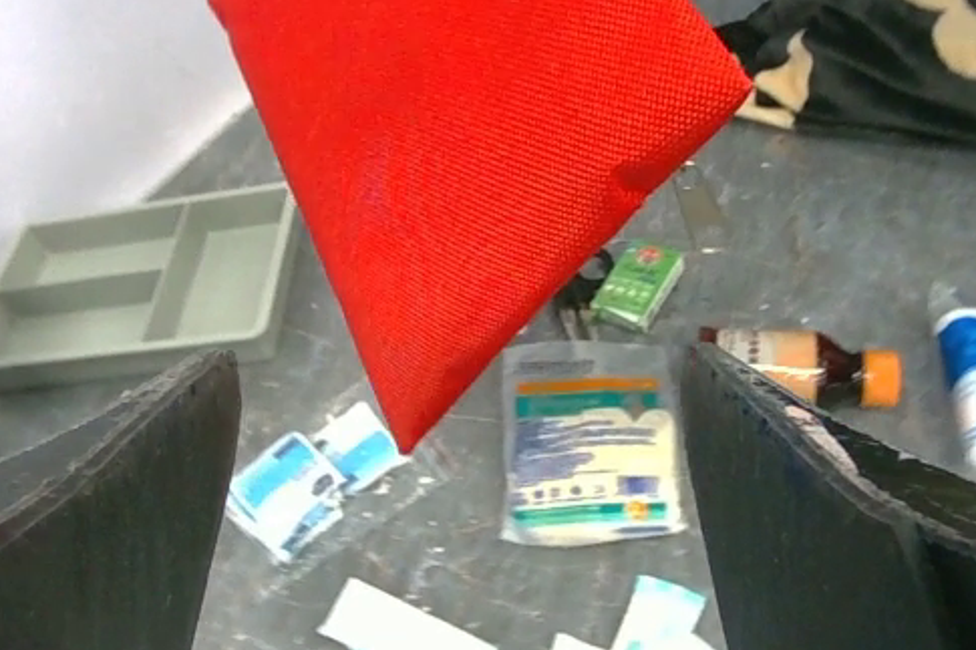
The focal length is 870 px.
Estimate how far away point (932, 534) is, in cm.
7.1
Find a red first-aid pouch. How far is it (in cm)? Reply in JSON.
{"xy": [494, 73], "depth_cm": 20.1}
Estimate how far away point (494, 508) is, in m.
0.466
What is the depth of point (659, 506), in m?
0.435
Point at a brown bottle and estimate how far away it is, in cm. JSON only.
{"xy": [836, 375], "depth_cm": 43.5}
